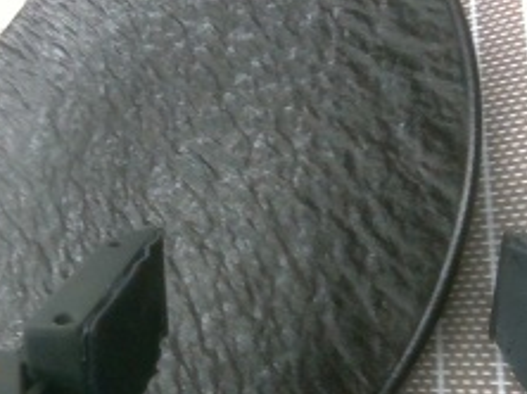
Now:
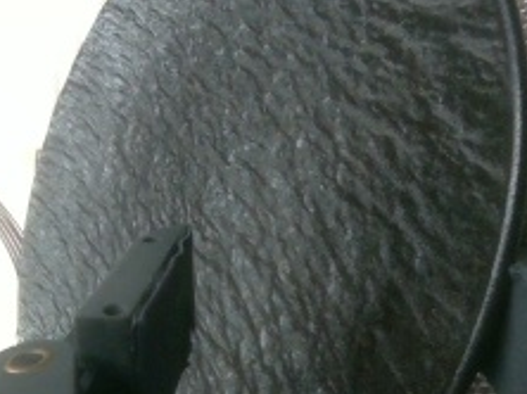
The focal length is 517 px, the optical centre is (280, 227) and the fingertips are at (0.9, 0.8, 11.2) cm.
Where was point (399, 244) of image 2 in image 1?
[352, 245]
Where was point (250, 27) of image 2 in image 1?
[215, 27]
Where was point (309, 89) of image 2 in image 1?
[272, 95]
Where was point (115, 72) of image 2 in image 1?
[56, 42]
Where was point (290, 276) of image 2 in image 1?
[238, 266]
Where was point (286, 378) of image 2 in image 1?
[228, 360]
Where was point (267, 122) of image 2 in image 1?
[224, 119]
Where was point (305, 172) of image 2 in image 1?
[260, 171]
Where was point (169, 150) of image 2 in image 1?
[112, 131]
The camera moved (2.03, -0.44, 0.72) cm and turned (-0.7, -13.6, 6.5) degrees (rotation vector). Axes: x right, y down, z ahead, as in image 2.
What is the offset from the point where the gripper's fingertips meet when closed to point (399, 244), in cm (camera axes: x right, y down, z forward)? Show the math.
Same point in image 1: (352, 245)
Lens distortion: small
Corrected for the turn = (352, 245) rotated by (0.7, 13.6, -6.5) degrees = (485, 224)
Disparity in x = 485 - 399 = 86 px
Pixels from centre = 485 - 280 = 205 px
Depth = (focal length * move right - pixels from centre * move ahead) / disparity = (517 * 2.03 - 205 * 0.72) / 86 = (1049.51 - 147.6) / 86 = 901.91 / 86 = 10.5 cm
Right of the camera = (x - centre x) * depth / focal length = (399 - 280) * 10.5 / 517 = 2.4 cm
Down from the camera = (y - centre y) * depth / focal length = (244 - 227) * 10.5 / 517 = 0.3 cm
Offset = (right, down, depth) - fingertips = (2.4, 0.3, 10.5) - (0.9, 0.8, 11.2) = (1.5, -0.5, -0.7) cm
Would closing now pinch that exact spot? yes
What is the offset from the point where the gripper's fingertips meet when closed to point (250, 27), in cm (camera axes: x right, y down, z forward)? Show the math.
Same point in image 1: (215, 27)
Lens distortion: small
Corrected for the turn = (215, 27) rotated by (0.7, 13.6, -6.5) degrees = (315, 23)
Disparity in x = 315 - 250 = 65 px
Pixels from centre = 315 - 280 = 35 px
Depth = (focal length * move right - pixels from centre * move ahead) / disparity = (517 * 2.03 - 35 * 0.72) / 65 = (1049.51 - 25.2) / 65 = 1024.31 / 65 = 15.8 cm
Right of the camera = (x - centre x) * depth / focal length = (250 - 280) * 15.8 / 517 = -0.9 cm
Down from the camera = (y - centre y) * depth / focal length = (27 - 227) * 15.8 / 517 = -6.1 cm
Offset = (right, down, depth) - fingertips = (-0.9, -6.1, 15.8) - (0.9, 0.8, 11.2) = (-1.8, -6.9, 4.6) cm
Would closing now pinch that exact spot? no
